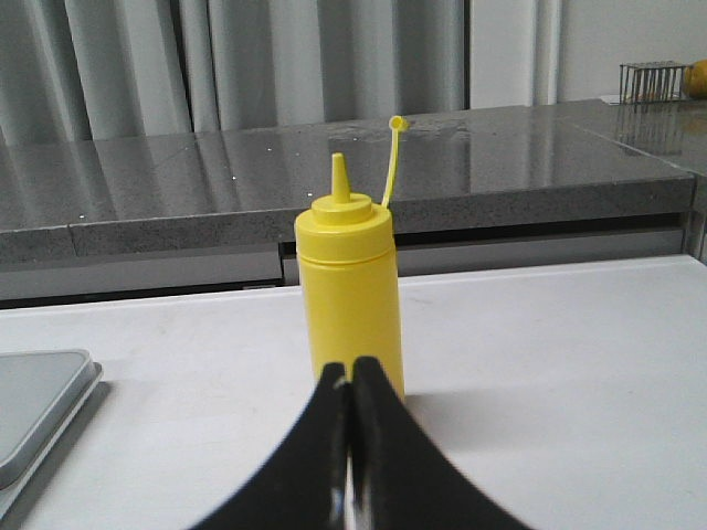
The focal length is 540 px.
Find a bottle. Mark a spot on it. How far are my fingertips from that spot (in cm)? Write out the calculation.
Where the fingertips would meet: pixel (363, 401), depth ≈ 11.7 cm
Bottle: pixel (345, 232), depth ≈ 31.1 cm
Forward = object depth − fingertip depth = 31.1 − 11.7 = 19.4 cm
Right of the fingertips ≈ -0.6 cm
Down from the fingertips ≈ -4.3 cm
Straight-line distance = √(forward² + right² + down²) = √(19.4² + (-0.6)² + (-4.3)²) = 19.9 cm
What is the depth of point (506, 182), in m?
0.624
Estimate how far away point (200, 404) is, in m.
0.442
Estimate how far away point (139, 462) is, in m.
0.386
